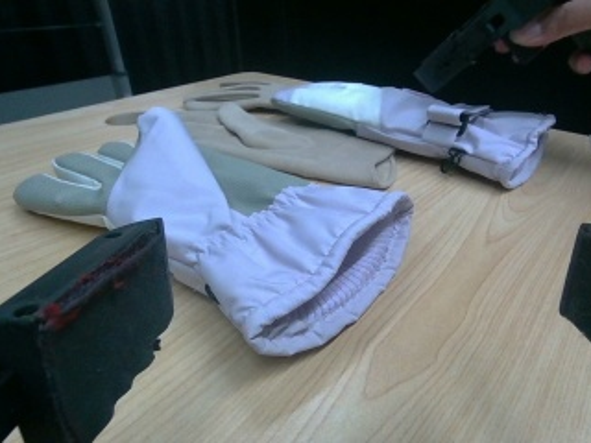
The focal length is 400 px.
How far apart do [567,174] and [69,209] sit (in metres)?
0.351

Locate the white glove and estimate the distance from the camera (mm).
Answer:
[418, 115], 314 mm

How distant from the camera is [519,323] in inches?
6.73

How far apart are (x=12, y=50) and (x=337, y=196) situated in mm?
1491

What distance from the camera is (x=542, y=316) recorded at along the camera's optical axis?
174 millimetres

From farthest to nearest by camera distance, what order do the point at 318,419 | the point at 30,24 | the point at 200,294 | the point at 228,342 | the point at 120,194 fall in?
the point at 30,24
the point at 120,194
the point at 200,294
the point at 228,342
the point at 318,419

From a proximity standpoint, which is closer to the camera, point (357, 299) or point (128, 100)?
point (357, 299)

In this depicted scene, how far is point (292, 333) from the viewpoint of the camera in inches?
6.10

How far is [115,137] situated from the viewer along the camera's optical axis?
396 millimetres

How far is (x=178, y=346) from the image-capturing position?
0.559 feet

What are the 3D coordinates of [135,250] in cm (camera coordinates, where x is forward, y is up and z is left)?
(7.9, -0.5, 3.1)

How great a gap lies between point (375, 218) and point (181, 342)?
0.098m

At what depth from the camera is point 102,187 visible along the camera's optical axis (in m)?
0.239

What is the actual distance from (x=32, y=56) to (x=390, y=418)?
5.208ft

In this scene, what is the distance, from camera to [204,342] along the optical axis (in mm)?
172

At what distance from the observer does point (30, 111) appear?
1478mm

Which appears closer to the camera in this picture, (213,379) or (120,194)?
(213,379)

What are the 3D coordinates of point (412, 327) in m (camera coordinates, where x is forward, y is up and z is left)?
(0.173, -0.047, -0.052)
